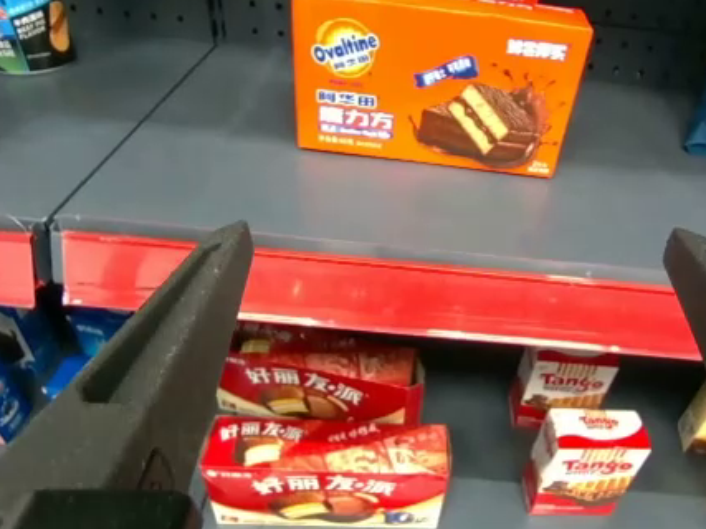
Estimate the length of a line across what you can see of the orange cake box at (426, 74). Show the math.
Physical size ≈ 17.6 cm
Edges: (294, 58), (575, 92)
Size in pixels = √((575 - 294)² + (92 - 58)²) = 283 px
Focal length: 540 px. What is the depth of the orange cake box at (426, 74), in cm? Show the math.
Distance from the camera = focal length · physical size / size in pixels = 540 · 17.6 / 283 = 33.6 cm
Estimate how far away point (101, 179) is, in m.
0.307
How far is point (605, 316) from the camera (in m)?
0.311
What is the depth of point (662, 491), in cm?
60.8
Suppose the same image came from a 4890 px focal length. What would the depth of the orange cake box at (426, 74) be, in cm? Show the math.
Distance from the camera = focal length · physical size / size in pixels = 4890 · 17.6 / 283 = 304.1 cm
